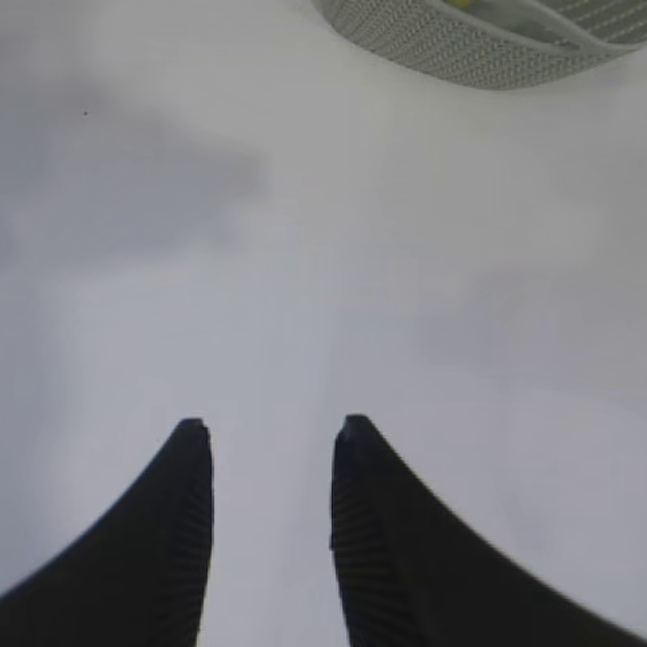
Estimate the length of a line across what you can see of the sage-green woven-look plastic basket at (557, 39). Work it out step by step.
Actual size ≈ 12.9 cm
Edge pixels: (356, 44), (646, 44)
Size in pixels = 646 − 356 = 290 px
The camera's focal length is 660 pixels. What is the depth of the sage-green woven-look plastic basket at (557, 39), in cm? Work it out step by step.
Depth = focal length × actual size / size in pixels = 660 × 12.9 / 290 = 29.4 cm
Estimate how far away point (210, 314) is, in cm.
31.1
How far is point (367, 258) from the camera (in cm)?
33.1
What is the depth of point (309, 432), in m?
0.319
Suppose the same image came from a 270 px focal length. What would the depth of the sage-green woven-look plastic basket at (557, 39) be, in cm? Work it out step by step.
Depth = focal length × actual size / size in pixels = 270 × 12.9 / 290 = 12.0 cm
